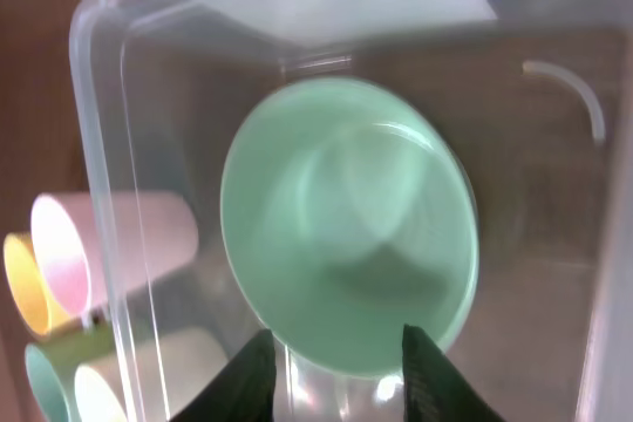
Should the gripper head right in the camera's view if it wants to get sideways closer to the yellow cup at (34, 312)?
No
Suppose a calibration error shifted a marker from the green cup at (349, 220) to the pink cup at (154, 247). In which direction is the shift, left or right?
Left
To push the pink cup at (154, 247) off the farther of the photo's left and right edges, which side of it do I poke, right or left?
Left
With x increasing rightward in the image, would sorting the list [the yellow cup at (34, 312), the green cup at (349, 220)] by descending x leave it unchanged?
No
